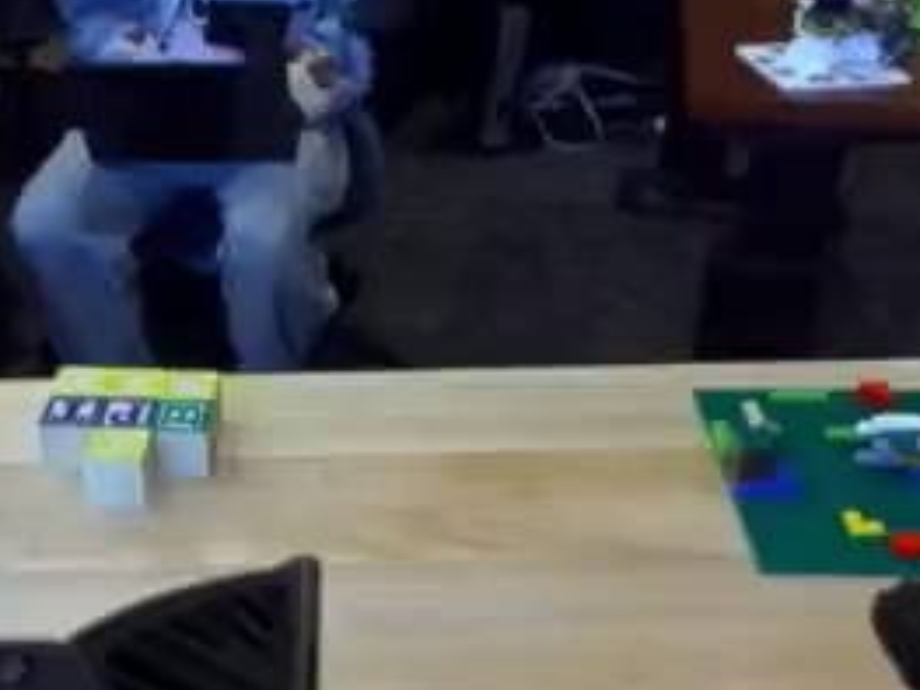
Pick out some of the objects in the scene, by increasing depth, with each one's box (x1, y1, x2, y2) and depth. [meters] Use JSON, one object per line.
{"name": "toy block", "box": [80, 431, 154, 511], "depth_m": 0.639}
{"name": "toy block", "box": [154, 399, 220, 480], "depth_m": 0.659}
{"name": "toy block", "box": [38, 392, 101, 476], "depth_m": 0.665}

